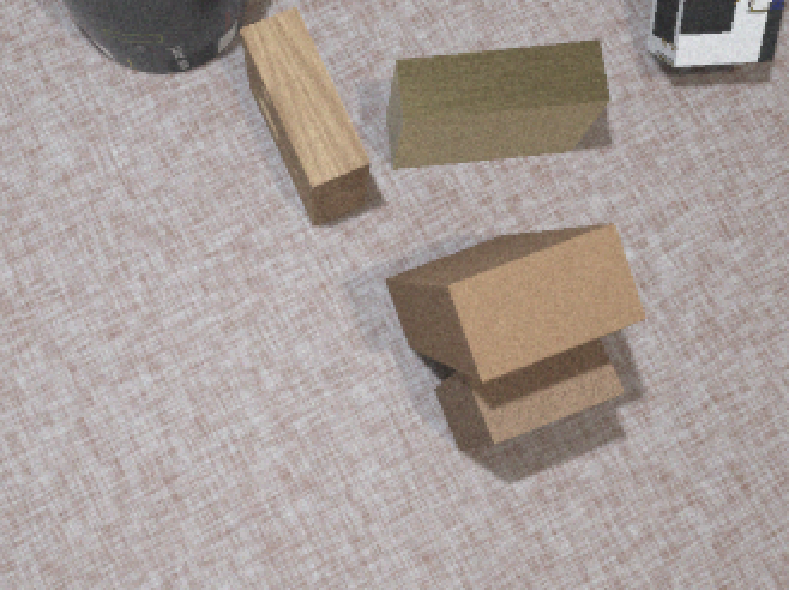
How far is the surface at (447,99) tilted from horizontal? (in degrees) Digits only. 0
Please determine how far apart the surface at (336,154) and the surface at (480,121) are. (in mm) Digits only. 64
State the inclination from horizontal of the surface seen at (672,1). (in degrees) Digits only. 90
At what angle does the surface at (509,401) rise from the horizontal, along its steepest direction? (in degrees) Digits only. 0
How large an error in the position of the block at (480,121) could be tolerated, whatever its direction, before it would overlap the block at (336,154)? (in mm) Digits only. 20
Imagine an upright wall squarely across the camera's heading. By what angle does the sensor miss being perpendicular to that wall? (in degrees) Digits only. 13
